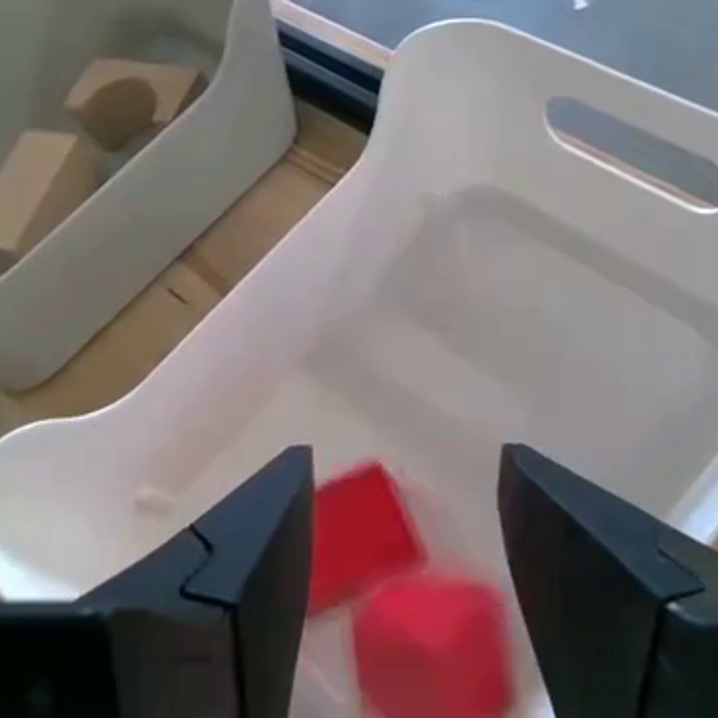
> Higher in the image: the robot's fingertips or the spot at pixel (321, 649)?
the robot's fingertips
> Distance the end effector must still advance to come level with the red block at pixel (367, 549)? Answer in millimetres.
61mm
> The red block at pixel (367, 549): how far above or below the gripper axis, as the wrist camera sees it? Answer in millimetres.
down 61mm
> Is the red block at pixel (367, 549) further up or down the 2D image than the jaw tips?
down
